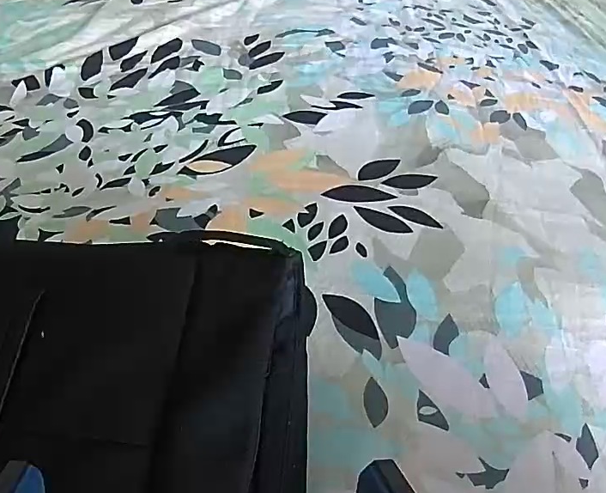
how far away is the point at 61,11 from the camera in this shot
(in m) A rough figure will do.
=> Roughly 0.66 metres from the viewpoint.
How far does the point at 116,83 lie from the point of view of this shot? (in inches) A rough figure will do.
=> Depth: 19 inches.
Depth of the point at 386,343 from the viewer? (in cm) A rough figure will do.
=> 26 centimetres or so.
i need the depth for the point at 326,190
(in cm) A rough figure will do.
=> Estimated at 36 centimetres.
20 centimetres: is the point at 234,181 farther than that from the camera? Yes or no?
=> Yes.
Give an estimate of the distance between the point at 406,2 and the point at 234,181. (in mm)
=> About 439 millimetres, straight-line.
